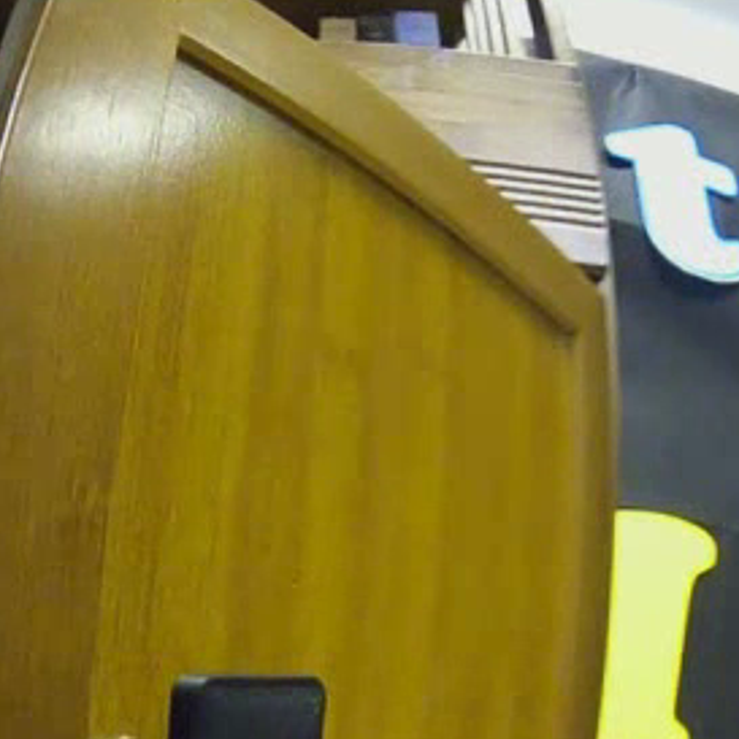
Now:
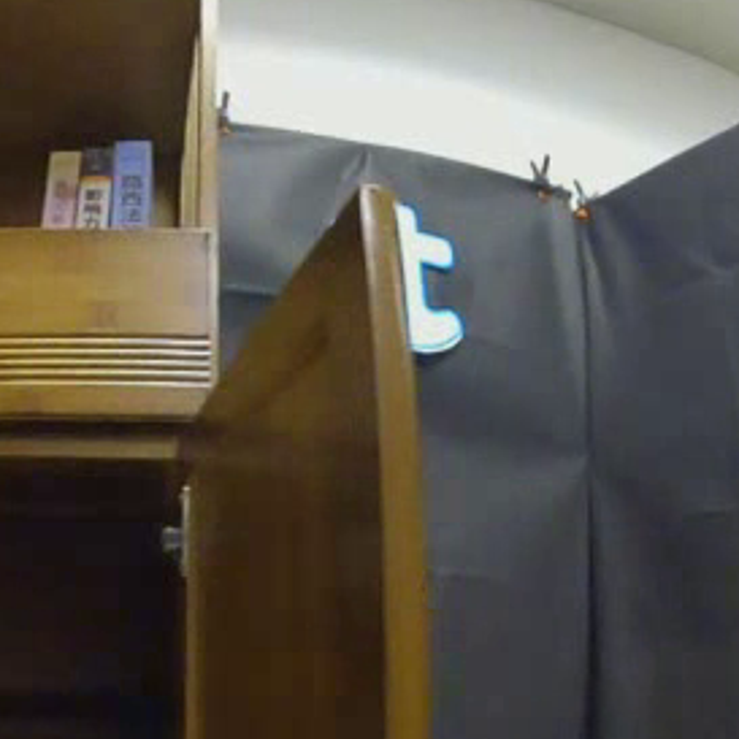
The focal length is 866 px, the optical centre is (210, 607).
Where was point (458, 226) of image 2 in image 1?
[738, 156]
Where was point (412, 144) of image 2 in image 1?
[679, 70]
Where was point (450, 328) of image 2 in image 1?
out of view
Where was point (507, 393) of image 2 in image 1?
out of view
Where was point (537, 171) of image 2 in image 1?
out of view
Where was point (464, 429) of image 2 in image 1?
out of view
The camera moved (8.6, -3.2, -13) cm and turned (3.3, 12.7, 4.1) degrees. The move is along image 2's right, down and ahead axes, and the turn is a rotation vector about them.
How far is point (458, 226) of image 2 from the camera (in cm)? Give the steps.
In image 1: (738, 156)
Lens distortion: too large to triangulate
Depth by eye ≈ 124.1 cm
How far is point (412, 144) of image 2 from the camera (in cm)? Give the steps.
In image 1: (679, 70)
Lens distortion: too large to triangulate
Depth by eye ≈ 133.3 cm
